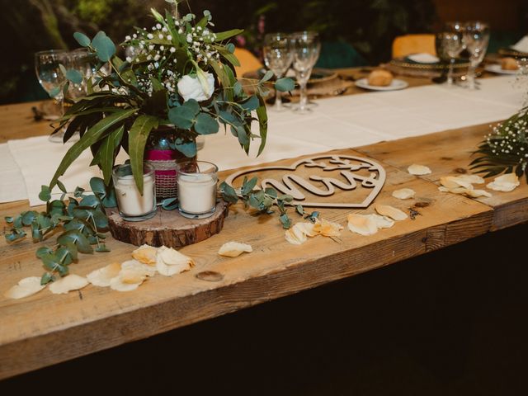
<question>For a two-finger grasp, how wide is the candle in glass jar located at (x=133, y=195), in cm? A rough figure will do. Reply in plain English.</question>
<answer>A gripper closing on the candle in glass jar located at (x=133, y=195) needs an opening of about 6 cm.</answer>
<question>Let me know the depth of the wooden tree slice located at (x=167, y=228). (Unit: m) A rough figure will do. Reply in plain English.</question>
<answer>The wooden tree slice located at (x=167, y=228) has a depth from the camera of 1.17 m.</answer>
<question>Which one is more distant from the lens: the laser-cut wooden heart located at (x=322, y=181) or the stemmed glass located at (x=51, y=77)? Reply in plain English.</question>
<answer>In this photo, of the laser-cut wooden heart located at (x=322, y=181) and the stemmed glass located at (x=51, y=77), the more distant one is the stemmed glass.</answer>
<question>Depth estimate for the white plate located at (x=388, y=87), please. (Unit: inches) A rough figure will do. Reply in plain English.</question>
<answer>The white plate located at (x=388, y=87) is at a depth of 80 in.</answer>
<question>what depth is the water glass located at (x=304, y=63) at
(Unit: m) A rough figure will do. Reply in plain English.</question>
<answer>Relative to the camera, the water glass located at (x=304, y=63) sits at a depth of 1.82 m.</answer>
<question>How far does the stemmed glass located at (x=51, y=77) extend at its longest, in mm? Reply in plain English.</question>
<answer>Taking its longest dimension, the stemmed glass located at (x=51, y=77) measures about 183 mm.</answer>
